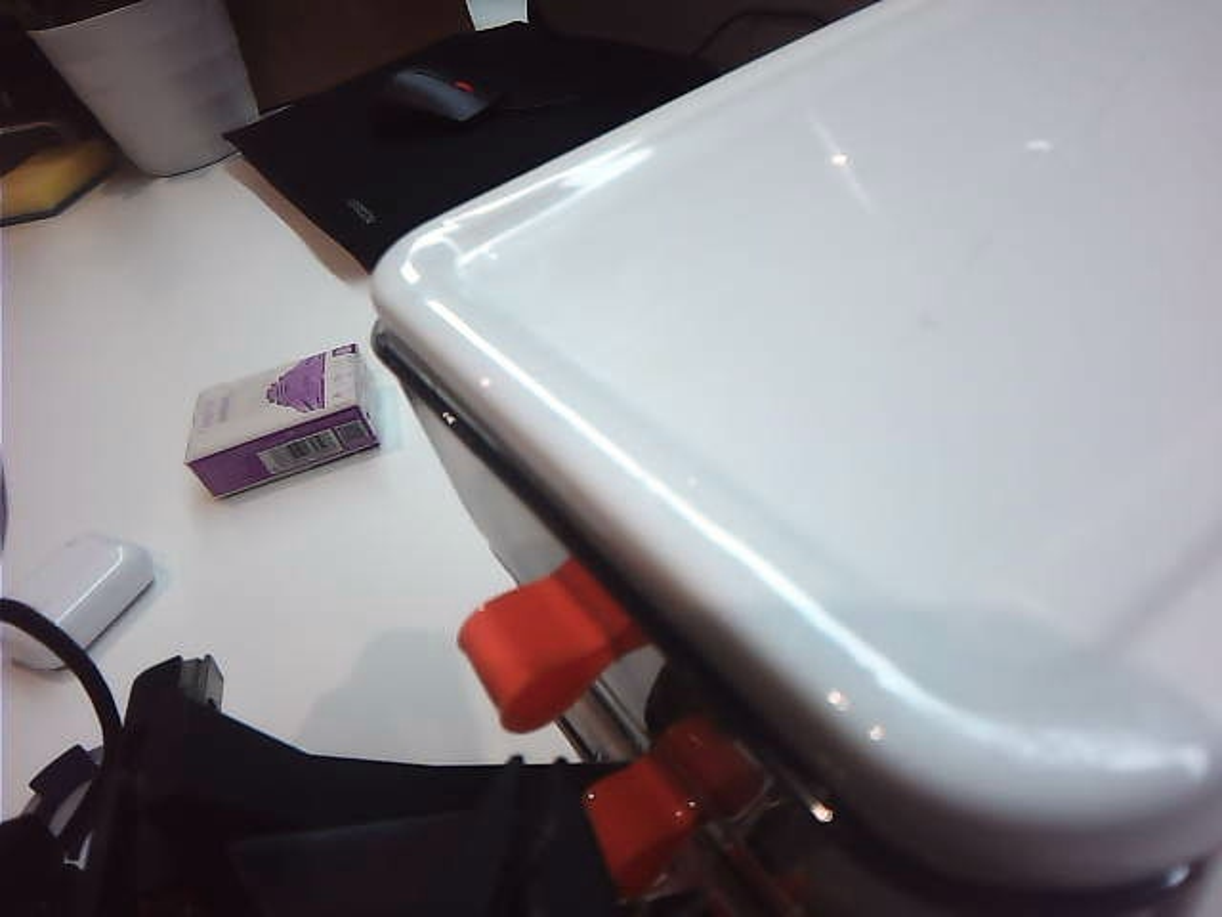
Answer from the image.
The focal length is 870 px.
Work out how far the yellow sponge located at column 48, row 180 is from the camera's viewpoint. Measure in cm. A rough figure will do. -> 79
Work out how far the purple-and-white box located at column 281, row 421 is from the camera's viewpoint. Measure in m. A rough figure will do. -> 0.36
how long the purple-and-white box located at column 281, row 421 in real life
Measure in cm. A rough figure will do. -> 8
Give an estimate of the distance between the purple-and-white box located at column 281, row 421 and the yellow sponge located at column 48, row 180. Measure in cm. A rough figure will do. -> 61
